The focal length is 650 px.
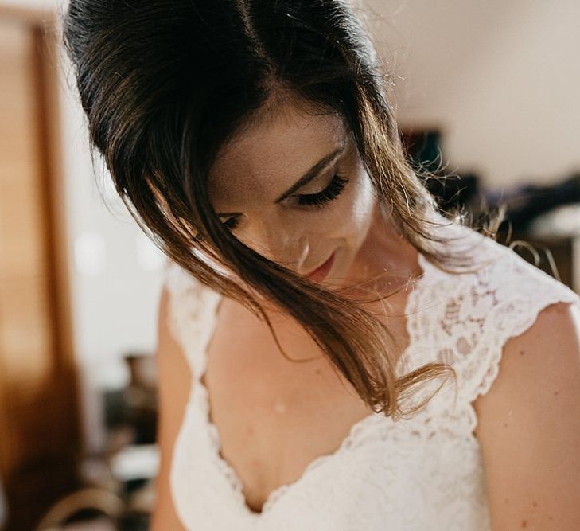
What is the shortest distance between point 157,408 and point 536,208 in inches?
62.0

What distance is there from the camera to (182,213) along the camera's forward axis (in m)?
0.57

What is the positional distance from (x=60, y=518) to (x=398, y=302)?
2134mm

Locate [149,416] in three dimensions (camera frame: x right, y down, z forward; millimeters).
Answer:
(-544, 584, 2508)

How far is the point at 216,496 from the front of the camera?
31.8 inches

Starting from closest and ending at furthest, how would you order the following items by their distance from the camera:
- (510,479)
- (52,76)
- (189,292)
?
(510,479) < (189,292) < (52,76)

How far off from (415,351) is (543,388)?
0.15m

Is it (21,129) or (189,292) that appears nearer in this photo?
(189,292)

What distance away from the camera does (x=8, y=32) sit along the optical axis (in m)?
2.37

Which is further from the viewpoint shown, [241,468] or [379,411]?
[241,468]

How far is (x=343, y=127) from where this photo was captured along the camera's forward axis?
609 mm

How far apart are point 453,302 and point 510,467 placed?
177mm

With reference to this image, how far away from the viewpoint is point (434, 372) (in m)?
0.62

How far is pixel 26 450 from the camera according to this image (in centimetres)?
257

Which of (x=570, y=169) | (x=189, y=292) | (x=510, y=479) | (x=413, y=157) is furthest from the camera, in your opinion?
(x=570, y=169)

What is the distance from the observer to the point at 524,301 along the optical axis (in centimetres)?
64

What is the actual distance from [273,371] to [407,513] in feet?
0.78

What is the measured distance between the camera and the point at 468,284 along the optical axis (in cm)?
70

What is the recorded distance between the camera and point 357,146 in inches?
24.5

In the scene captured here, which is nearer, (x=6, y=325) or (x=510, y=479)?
(x=510, y=479)

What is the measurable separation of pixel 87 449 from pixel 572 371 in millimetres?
2493

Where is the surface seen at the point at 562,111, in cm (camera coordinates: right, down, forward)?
(69, -39, 165)

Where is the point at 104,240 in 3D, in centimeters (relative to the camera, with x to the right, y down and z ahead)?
(-78, -10, 272)
